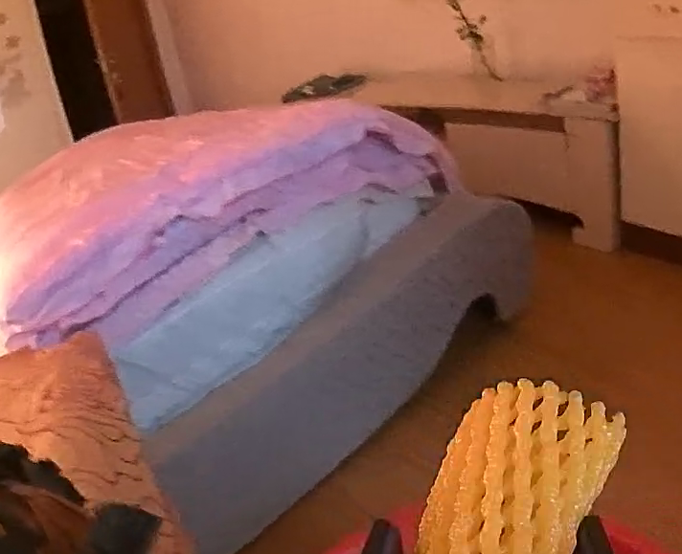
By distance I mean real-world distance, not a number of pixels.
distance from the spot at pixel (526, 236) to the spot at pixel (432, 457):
55cm
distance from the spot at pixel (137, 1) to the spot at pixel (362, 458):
417cm
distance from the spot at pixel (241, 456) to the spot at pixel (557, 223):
121cm
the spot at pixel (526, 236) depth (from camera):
128cm
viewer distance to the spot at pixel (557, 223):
171cm
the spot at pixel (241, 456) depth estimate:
94cm
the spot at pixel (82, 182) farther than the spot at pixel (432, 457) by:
25cm
